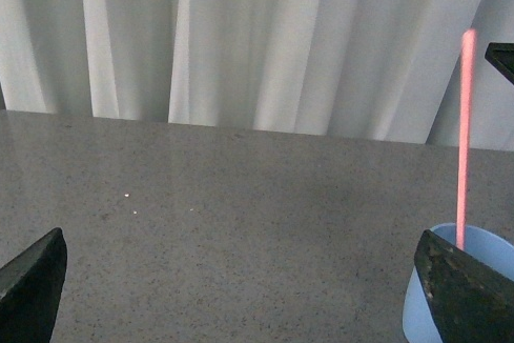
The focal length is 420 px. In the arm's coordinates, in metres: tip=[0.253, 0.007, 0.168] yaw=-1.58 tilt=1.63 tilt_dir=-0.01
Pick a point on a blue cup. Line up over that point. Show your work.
Blue cup: pixel (485, 245)
Spot straight below the gripper: below the image
Offset right in the image: about 0.230 m
Offset up in the image: about 0.189 m
Image right, in the arm's axes = (cos(yaw), sin(yaw)) = (cos(-1.58), sin(-1.58)) = (-0.009, -1.000)
Image up, in the arm's axes = (-sin(yaw), cos(yaw)) = (1.000, -0.009)
Move = offset right * image right + offset up * image up = 0.230 * (-0.009, -1.000) + 0.189 * (1.000, -0.009) = (0.187, -0.232) m
New position = tip + move = (0.253, 0.007) + (0.187, -0.232) = (0.440, -0.225) m
Distance to move = sqrt(0.187^2 + (-0.232)^2) = 0.298 m
Lined up before moving (within 0.02 m)? 0.298 >= 0.02, so no
